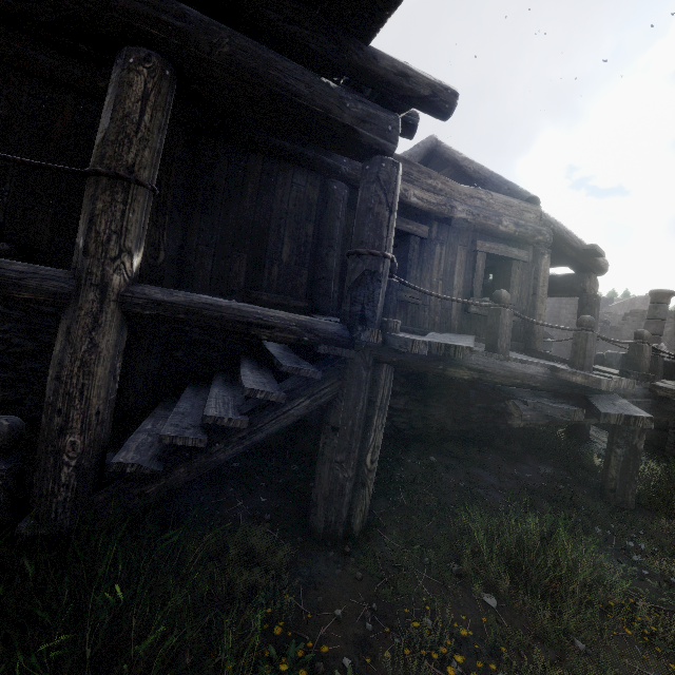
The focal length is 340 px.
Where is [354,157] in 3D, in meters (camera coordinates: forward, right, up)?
(3.58, 0.18, 1.91)

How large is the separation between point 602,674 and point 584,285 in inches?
305

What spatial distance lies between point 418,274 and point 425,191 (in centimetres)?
149

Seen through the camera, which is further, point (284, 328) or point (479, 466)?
point (479, 466)

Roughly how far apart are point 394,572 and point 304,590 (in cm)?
88

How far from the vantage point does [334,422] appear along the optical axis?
10.8 feet

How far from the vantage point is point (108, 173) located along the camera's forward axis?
99.6 inches

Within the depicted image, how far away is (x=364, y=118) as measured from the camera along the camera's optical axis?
129 inches

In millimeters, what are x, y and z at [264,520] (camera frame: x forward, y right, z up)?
(3215, -698, -1743)

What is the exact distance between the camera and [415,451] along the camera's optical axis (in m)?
5.67

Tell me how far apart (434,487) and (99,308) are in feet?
14.9

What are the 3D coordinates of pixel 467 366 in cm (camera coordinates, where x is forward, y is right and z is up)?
(375, 145, -32)

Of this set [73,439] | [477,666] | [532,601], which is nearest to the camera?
[477,666]

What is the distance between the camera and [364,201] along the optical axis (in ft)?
11.4

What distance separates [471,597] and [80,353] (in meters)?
3.80

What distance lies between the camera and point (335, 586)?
282 centimetres

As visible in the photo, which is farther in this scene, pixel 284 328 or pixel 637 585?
pixel 637 585

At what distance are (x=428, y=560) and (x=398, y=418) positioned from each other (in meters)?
3.04

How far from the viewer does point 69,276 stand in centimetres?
258

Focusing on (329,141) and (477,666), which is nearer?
(477,666)

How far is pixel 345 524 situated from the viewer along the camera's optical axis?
3.40 m

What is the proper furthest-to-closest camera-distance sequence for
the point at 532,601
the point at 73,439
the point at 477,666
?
1. the point at 532,601
2. the point at 73,439
3. the point at 477,666

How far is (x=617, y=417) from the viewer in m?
3.87
